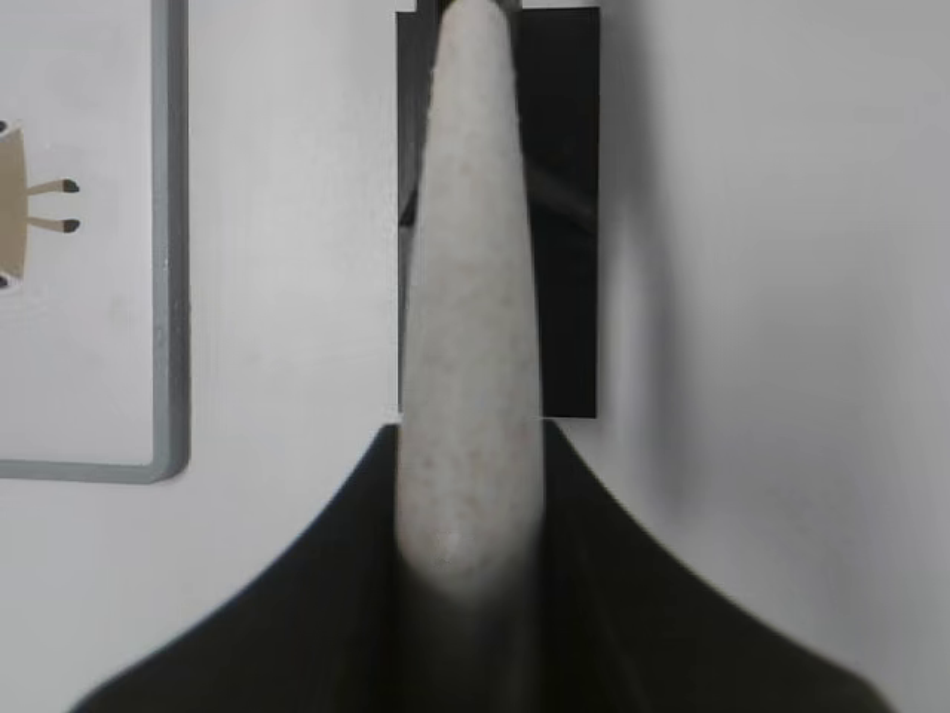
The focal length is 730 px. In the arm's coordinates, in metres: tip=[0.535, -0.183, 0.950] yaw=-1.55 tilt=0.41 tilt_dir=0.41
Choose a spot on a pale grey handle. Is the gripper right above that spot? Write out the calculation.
Pale grey handle: pixel (463, 320)
Going straight down, the gripper lands at: (470, 482)
Error right in the picture ≈ 0.004 m
Error up in the picture ≈ 0.028 m
Picture right, in the arm's axes = (cos(yaw), sin(yaw)) = (cos(-1.55), sin(-1.55)) = (0.021, -1.000)
Picture up, in the arm's axes = (-sin(yaw), cos(yaw)) = (1.000, 0.021)
Move = error right * picture right + error up * picture up = 0.004 * (0.021, -1.000) + 0.028 * (1.000, 0.021) = (0.028, -0.003) m
Target = tip + move = (0.535, -0.183) + (0.028, -0.003) = (0.563, -0.186) m
Length of the move = sqrt(0.028^2 + (-0.003)^2) = 0.028 m
Lined up (within 0.02 m)? 0.028 >= 0.02, so no
